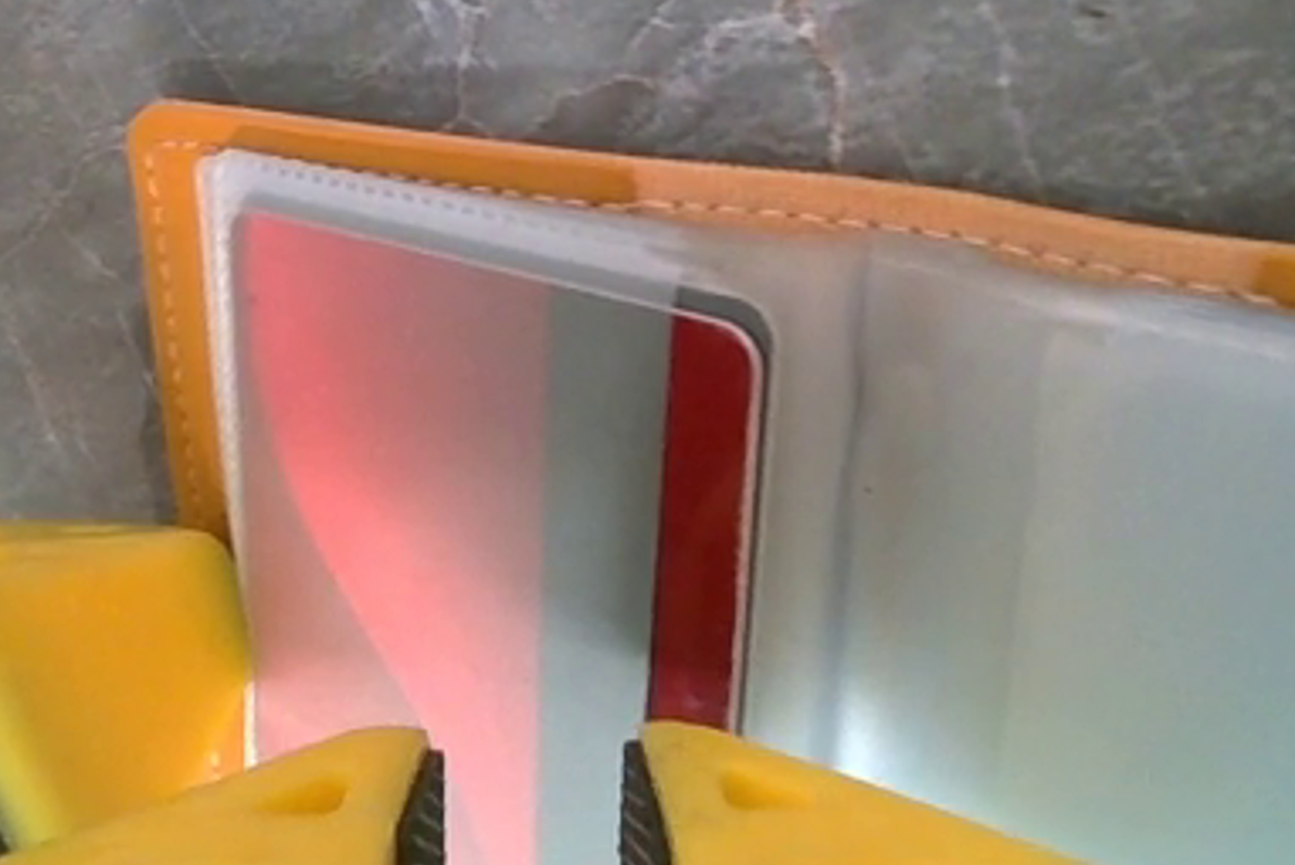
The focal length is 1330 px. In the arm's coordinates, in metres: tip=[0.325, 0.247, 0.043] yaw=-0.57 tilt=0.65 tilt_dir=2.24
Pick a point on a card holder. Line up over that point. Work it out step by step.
Card holder: pixel (1181, 568)
Going straight down, the gripper lands at: (668, 666)
Error right in the image ≈ 0.036 m
Error up in the image ≈ 0.018 m
Image right, in the arm's axes = (cos(yaw), sin(yaw)) = (cos(-0.57), sin(-0.57)) = (0.842, -0.540)
Image up, in the arm's axes = (-sin(yaw), cos(yaw)) = (0.540, 0.842)
Move = error right · image right + error up · image up = 0.036 · (0.842, -0.540) + 0.018 · (0.540, 0.842) = (0.040, -0.004) m
New position = tip + move = (0.325, 0.247) + (0.040, -0.004) = (0.365, 0.243) m
Length of the move = √(0.040² + (-0.004)²) = 0.040 m
Already lined up (within 0.02 m)? 0.040 ≥ 0.02, so no
